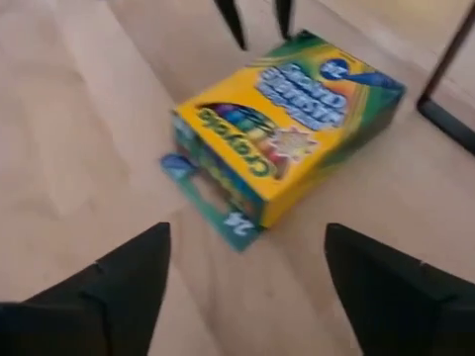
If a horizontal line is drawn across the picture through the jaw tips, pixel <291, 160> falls above it.
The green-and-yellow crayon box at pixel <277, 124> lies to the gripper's right.
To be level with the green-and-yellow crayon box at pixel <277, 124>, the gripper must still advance 0.074 m.
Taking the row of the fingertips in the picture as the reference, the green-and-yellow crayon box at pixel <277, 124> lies above it.
